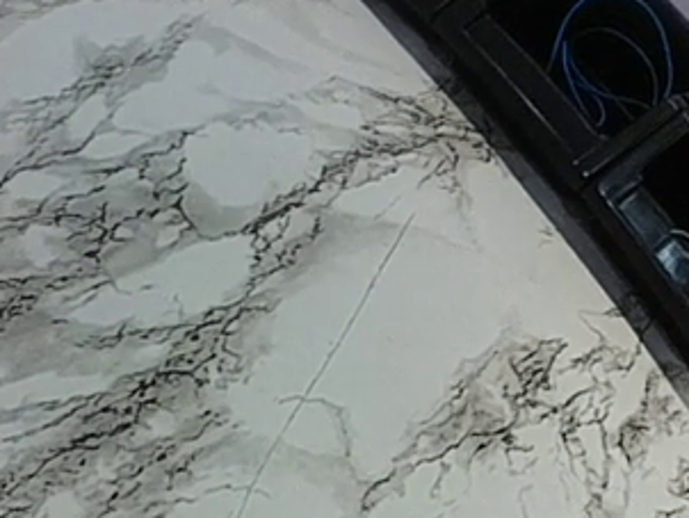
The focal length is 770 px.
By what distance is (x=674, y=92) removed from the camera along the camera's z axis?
1.542ft

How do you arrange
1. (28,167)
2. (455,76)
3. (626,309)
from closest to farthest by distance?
(28,167)
(626,309)
(455,76)

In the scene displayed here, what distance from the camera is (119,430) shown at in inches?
8.49

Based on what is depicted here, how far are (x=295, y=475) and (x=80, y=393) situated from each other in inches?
2.78

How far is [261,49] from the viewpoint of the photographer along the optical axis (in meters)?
0.360

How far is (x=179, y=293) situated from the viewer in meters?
0.254

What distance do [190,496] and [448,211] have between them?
0.185 m

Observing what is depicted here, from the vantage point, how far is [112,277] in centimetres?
24.6

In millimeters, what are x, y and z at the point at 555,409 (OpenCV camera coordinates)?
(86, 60, 300)

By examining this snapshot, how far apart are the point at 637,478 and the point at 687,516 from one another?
32 mm

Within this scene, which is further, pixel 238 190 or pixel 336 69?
pixel 336 69

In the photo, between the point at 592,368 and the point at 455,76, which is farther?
the point at 455,76

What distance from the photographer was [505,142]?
15.92 inches

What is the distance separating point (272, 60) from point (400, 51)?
0.286 ft

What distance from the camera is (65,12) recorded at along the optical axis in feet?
1.045

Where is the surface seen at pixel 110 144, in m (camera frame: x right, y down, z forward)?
(-0.088, -0.044, 0.282)

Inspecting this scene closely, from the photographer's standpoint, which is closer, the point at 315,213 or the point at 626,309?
the point at 315,213

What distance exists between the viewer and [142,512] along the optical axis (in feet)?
0.667

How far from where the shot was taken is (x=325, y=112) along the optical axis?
13.78 inches

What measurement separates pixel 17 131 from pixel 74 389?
0.108 m

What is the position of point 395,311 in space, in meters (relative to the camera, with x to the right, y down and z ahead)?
(0.020, 0.020, 0.294)

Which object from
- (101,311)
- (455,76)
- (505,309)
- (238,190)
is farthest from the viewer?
(455,76)

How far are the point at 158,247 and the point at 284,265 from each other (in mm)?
47
